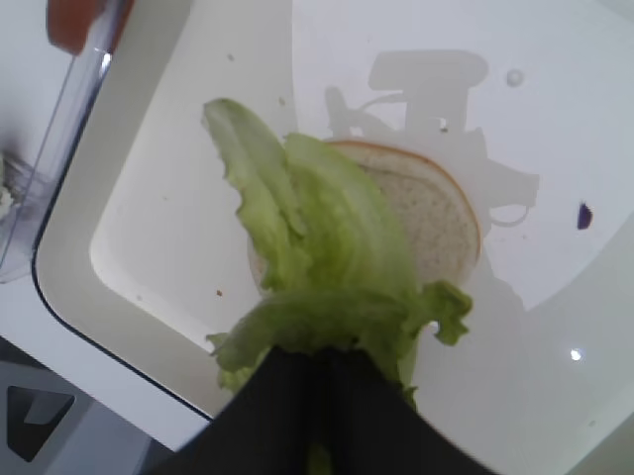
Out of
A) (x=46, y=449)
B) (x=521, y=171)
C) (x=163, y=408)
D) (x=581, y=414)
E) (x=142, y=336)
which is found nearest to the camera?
(x=521, y=171)

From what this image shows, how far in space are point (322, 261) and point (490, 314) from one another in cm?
11.0

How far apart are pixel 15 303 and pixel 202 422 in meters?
0.113

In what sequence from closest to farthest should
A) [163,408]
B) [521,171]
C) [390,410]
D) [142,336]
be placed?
1. [390,410]
2. [521,171]
3. [142,336]
4. [163,408]

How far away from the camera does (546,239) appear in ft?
0.601

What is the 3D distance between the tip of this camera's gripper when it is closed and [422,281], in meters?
0.078

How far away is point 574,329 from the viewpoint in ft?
0.626

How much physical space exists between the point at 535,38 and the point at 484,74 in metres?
0.019

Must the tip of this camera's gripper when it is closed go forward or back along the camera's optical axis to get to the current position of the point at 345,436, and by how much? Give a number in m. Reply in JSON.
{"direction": "back", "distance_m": 0.047}

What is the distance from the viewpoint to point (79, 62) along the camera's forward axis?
6.91 inches

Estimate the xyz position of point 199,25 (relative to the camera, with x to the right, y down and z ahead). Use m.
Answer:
(-0.046, -0.076, 0.188)

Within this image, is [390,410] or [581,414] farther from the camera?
[581,414]

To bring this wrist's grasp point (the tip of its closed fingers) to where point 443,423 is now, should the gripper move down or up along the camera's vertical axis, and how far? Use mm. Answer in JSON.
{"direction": "down", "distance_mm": 56}

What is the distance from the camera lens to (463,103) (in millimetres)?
176

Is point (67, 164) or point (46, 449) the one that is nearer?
point (67, 164)

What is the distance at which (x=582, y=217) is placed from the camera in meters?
0.178

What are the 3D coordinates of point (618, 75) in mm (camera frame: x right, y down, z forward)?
(100, -49, 163)

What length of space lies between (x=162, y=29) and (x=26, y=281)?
0.146 m

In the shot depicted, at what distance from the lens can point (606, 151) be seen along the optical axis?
171 mm

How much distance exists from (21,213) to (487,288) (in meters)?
0.203

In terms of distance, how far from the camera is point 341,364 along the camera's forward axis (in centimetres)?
9.2

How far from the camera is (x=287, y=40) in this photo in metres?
0.183

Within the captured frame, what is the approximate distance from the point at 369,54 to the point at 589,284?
0.392 feet

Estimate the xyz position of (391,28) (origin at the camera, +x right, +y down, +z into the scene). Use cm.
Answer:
(2.6, -7.0, 17.4)

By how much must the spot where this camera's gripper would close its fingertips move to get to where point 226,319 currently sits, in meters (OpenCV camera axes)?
(-0.043, 0.012, 0.104)

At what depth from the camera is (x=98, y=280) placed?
0.230 m
